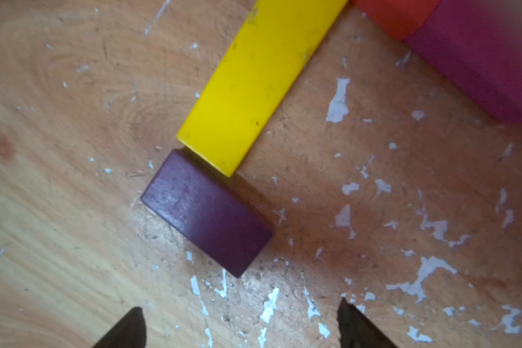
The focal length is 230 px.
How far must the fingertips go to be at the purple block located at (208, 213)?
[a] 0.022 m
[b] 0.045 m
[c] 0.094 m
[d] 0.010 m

b

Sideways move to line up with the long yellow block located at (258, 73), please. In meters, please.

Right: 0.006 m

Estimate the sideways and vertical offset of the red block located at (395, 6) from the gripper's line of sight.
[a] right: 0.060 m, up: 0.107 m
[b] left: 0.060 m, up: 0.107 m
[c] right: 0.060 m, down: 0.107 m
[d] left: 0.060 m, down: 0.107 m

a

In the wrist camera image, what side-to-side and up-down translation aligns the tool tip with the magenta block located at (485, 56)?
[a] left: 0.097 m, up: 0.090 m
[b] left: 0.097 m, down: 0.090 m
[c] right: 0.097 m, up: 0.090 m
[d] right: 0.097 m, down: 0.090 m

c

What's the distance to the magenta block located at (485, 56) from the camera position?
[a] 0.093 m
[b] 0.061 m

a

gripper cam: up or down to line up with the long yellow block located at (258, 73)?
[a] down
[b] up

b

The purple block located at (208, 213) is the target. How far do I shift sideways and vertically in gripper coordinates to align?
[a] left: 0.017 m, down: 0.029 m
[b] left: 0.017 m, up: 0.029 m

b

